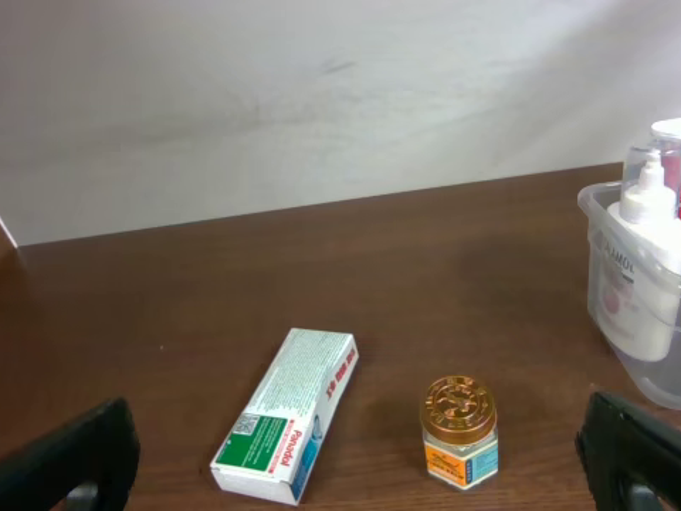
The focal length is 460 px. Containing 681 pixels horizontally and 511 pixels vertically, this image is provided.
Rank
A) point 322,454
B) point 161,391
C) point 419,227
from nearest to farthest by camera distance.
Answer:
point 322,454
point 161,391
point 419,227

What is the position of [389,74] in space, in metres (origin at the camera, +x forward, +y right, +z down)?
(0.554, 0.059, -0.218)

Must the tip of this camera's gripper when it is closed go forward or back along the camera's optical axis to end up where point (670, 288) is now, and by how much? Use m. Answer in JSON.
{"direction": "forward", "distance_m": 0.127}

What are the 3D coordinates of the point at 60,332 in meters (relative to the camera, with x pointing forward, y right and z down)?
(0.476, -0.282, 0.078)

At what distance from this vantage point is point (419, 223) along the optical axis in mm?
534

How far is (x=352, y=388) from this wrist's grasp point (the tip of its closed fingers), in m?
0.244

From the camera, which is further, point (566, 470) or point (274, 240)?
point (274, 240)

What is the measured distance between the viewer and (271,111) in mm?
585

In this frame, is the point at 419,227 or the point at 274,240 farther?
the point at 274,240

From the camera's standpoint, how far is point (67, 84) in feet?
1.932

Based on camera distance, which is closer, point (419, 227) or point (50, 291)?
point (419, 227)

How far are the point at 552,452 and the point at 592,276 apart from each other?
135 millimetres

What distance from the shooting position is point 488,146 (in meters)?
0.587

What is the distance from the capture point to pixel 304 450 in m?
0.267

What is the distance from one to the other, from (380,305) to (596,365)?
0.178 m

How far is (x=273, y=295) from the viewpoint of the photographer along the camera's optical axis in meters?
0.460

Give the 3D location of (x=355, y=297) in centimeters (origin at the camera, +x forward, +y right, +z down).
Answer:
(43.1, 1.4, 3.9)

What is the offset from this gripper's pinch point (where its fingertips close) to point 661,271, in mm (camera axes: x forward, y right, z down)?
(133, 162, -25)

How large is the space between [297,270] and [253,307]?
68 mm

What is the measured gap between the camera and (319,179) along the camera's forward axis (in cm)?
62.5

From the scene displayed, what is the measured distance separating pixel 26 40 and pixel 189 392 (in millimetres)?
493

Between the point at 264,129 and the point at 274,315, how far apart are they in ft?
0.910

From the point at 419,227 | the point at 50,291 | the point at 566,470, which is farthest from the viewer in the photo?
the point at 50,291

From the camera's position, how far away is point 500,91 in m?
0.553

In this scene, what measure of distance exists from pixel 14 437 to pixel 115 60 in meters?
0.432

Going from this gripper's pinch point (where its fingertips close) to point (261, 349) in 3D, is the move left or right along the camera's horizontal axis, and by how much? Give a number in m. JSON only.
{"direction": "left", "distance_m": 0.070}

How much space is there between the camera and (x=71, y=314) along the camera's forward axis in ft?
1.652
